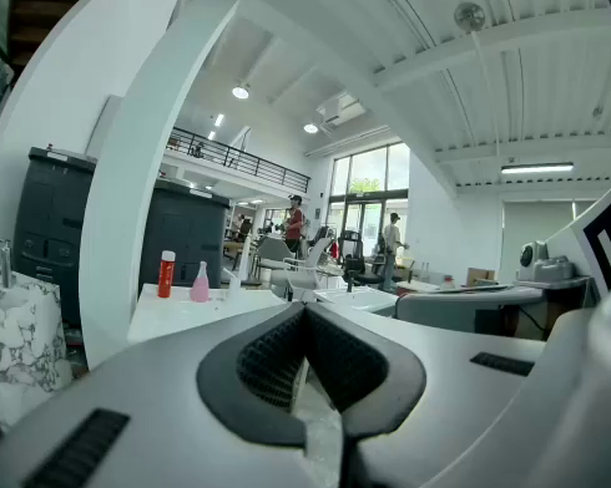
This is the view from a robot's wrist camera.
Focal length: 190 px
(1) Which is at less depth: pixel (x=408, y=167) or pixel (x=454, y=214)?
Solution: pixel (x=454, y=214)
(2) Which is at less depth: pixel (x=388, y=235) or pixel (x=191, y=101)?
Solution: pixel (x=388, y=235)
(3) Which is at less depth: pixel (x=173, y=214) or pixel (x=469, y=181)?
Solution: pixel (x=173, y=214)
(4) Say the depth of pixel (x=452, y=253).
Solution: 3.89 meters
